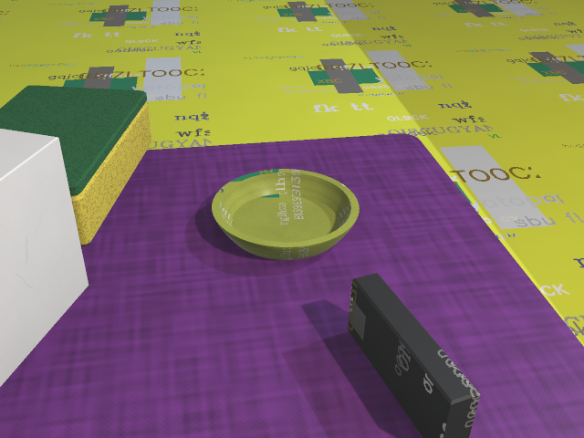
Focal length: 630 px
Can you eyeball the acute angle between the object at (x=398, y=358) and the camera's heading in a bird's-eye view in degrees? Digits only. 23
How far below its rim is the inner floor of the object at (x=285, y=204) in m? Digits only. 0.010
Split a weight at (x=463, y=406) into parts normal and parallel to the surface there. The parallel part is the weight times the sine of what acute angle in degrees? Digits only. 90
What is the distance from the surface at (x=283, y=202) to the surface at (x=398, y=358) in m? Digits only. 0.134
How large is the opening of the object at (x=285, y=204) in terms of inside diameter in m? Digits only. 0.064
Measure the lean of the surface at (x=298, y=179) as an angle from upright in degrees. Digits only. 25
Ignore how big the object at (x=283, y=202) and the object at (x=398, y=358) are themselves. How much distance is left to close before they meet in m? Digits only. 0.043
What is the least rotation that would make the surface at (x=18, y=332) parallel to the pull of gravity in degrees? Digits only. 0
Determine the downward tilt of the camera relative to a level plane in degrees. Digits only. 33
